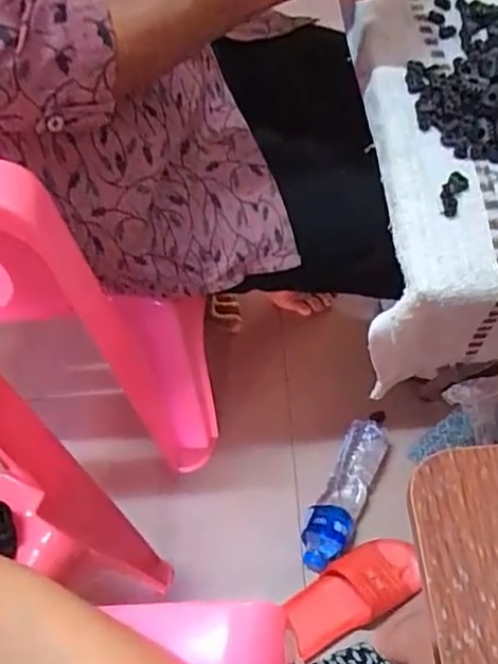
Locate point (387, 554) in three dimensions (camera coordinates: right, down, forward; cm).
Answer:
(17.8, 28.9, 78.6)

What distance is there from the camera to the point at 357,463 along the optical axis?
838 millimetres

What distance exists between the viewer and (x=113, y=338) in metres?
0.72

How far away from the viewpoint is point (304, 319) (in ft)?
3.34

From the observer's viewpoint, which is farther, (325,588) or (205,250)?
(325,588)

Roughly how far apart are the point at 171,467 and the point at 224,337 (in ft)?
0.76

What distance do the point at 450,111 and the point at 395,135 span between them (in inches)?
1.77

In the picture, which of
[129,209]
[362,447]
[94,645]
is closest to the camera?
[94,645]

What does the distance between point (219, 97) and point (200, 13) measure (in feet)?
0.40

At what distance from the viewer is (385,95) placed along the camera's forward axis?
546 millimetres

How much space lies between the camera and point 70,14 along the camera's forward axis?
0.46 metres

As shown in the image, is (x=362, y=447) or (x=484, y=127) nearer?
(x=484, y=127)

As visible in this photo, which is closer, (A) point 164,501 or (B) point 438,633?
(B) point 438,633

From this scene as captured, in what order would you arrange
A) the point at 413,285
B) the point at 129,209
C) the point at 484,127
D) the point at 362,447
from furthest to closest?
the point at 362,447
the point at 129,209
the point at 484,127
the point at 413,285

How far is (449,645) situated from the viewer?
285mm

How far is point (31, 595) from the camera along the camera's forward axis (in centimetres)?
30.5

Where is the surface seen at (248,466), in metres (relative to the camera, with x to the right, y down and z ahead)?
(0.000, 0.187, 0.875)

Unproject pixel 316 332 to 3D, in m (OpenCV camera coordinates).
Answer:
(0.109, 0.003, 1.024)

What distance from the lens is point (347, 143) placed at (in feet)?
1.97

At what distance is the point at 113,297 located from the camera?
2.173 ft

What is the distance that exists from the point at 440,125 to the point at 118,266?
0.994 feet

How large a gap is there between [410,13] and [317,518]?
0.55 m

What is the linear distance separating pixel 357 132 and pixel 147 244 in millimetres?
211
